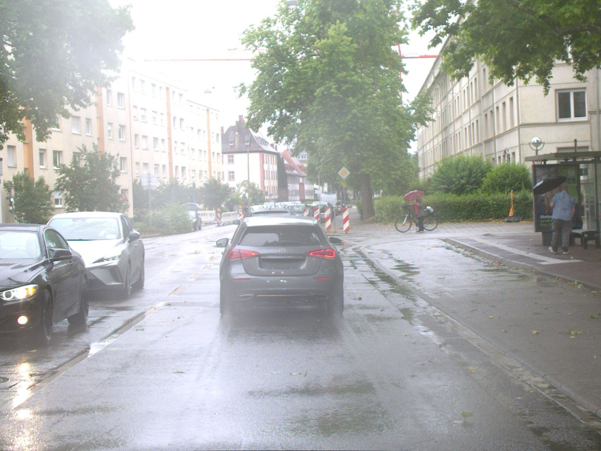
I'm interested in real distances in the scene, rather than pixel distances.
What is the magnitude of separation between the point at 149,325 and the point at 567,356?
6148mm

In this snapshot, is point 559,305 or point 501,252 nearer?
point 559,305

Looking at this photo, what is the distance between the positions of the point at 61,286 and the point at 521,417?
6.81 meters

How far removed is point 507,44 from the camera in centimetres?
3824

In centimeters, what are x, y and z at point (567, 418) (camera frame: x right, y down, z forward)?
(191, 137, 926)

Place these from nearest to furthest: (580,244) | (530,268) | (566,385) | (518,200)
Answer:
(566,385), (530,268), (580,244), (518,200)

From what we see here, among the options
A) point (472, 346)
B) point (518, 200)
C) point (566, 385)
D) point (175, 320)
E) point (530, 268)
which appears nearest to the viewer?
point (566, 385)

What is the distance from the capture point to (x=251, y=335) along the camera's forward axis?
57.0 feet

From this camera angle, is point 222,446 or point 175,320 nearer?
point 222,446

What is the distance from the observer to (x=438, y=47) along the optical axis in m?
31.7

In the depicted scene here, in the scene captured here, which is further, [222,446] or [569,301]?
[569,301]

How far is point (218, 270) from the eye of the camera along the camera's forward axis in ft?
57.2

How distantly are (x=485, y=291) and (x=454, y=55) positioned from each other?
11488mm

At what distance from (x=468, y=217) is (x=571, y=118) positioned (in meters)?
8.95

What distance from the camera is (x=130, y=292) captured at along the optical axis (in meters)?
22.3

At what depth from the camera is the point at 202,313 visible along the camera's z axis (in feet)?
57.3

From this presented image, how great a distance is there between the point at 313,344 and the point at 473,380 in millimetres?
6257

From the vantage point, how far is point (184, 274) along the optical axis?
57.2ft

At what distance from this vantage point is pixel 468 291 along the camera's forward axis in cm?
2246

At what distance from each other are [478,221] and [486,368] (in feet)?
162

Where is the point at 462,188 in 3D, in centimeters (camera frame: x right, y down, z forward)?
(817, -183, 6495)

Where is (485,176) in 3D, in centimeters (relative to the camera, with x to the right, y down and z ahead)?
(928, -243, 6468)

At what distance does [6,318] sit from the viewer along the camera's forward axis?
14143mm
